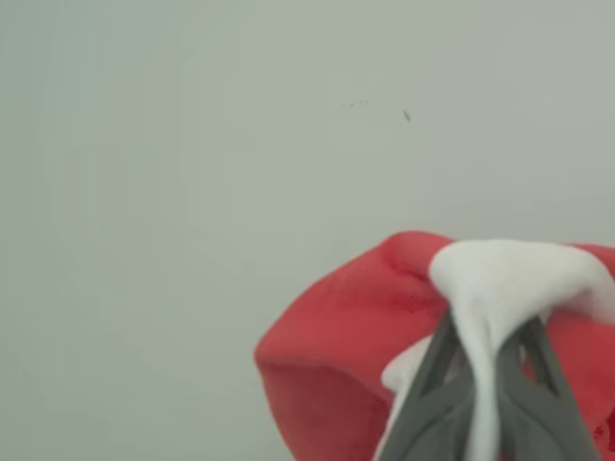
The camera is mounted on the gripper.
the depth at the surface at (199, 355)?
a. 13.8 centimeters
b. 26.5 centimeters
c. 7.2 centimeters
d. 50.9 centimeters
d. 50.9 centimeters
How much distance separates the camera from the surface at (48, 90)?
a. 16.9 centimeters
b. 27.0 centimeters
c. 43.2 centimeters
c. 43.2 centimeters
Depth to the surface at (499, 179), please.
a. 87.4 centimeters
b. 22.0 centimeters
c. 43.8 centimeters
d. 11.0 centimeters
c. 43.8 centimeters
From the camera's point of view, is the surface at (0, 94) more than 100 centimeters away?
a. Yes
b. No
b. No
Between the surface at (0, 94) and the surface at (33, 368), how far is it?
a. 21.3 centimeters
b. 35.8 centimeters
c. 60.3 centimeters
a. 21.3 centimeters
